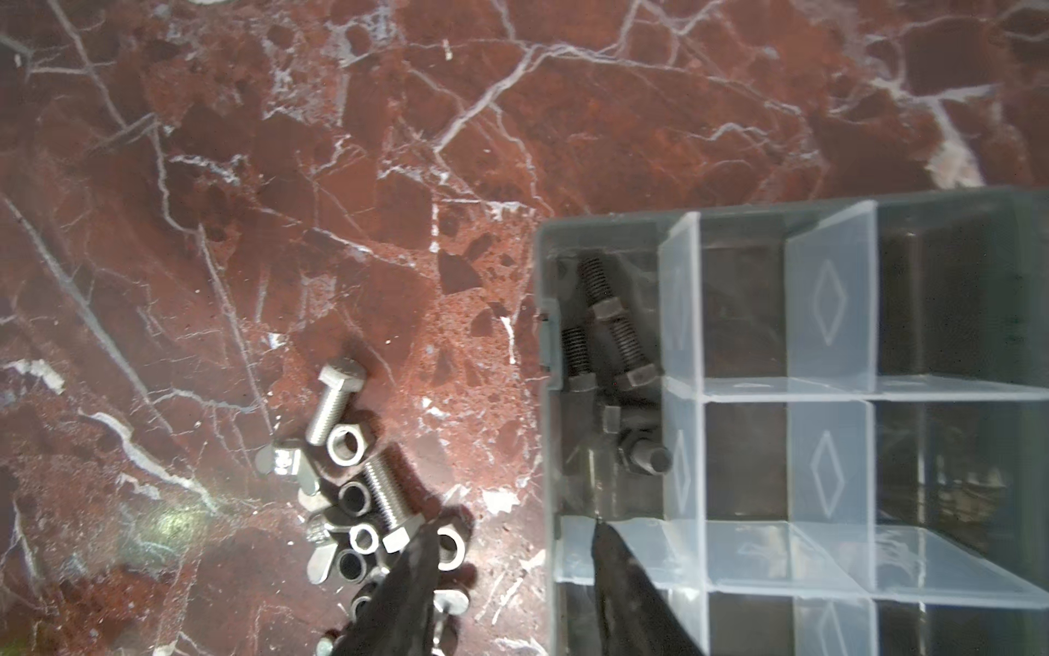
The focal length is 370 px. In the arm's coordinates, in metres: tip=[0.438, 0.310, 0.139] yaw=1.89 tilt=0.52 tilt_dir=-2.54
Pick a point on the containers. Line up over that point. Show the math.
Containers: pixel (678, 296)
Going straight down, the gripper lands at: (540, 427)
Gap right in the picture: about 0.067 m
Gap up in the picture: about 0.068 m
Picture right, in the arm's axes = (cos(yaw), sin(yaw)) = (cos(1.89), sin(1.89)) = (-0.314, 0.949)
Picture up, in the arm's axes = (-sin(yaw), cos(yaw)) = (-0.949, -0.314)
Move = gap right * picture right + gap up * picture up = 0.067 * (-0.314, 0.949) + 0.068 * (-0.949, -0.314) = (-0.086, 0.042) m
Goal = tip + move = (0.438, 0.310) + (-0.086, 0.042) = (0.352, 0.352) m
Distance to move = sqrt((-0.086)^2 + 0.042^2) = 0.096 m
Already lined up (within 0.02 m)? 0.096 >= 0.02, so no
